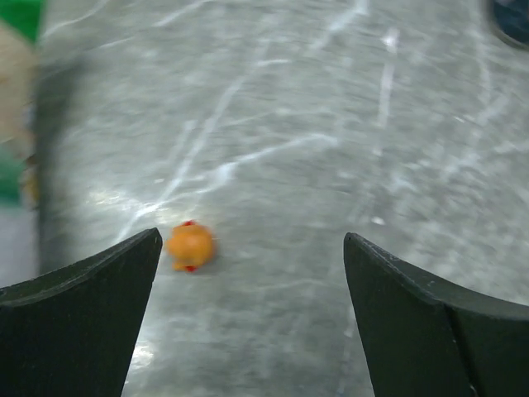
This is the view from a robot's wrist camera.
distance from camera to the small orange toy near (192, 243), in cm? 17.8 cm
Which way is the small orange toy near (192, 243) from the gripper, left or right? left
